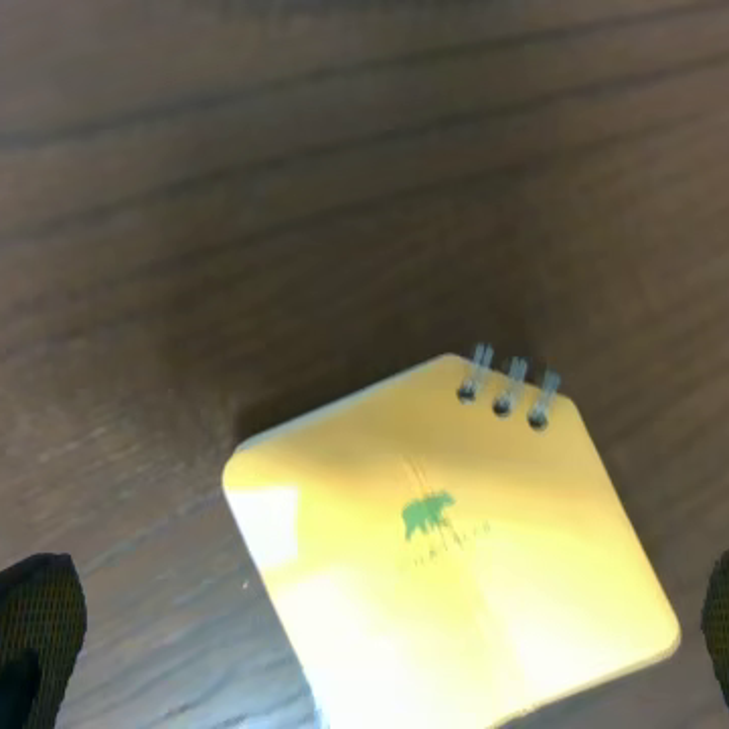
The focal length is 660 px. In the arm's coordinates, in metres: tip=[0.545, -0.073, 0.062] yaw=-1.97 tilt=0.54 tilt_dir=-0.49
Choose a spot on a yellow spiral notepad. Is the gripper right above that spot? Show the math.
Yellow spiral notepad: at (456, 568)
Going straight down, the gripper lands at: (377, 545)
Offset right in the image: about 0.017 m
Offset up in the image: about -0.005 m
Image right, in the arm's axes = (cos(yaw), sin(yaw)) = (cos(-1.97), sin(-1.97)) = (-0.389, -0.921)
Image up, in the arm's axes = (-sin(yaw), cos(yaw)) = (0.921, -0.389)
Move = offset right * image right + offset up * image up = 0.017 * (-0.389, -0.921) + (-0.005) * (0.921, -0.389) = (-0.011, -0.014) m
Goal = tip + move = (0.545, -0.073) + (-0.011, -0.014) = (0.534, -0.087) m
Length of the move = sqrt((-0.011)^2 + (-0.014)^2) = 0.018 m
Lined up (within 0.02 m)? 0.018 < 0.02, so yes
